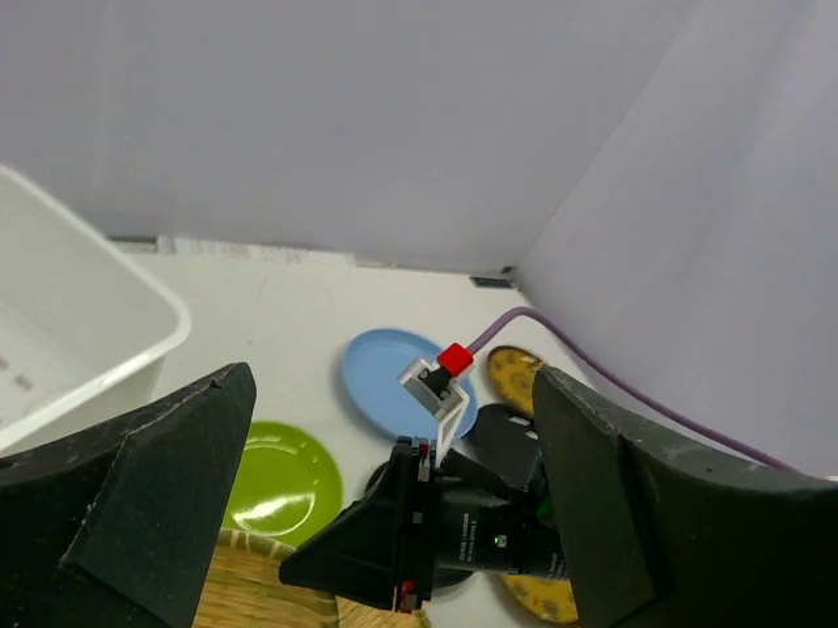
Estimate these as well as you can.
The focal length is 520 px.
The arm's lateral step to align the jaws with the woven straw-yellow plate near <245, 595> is 13.3 centimetres left.
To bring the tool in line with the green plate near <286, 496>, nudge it left.
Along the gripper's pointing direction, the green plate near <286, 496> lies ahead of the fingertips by 10.9 centimetres.
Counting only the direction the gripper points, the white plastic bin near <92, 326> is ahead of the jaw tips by 21.4 centimetres.
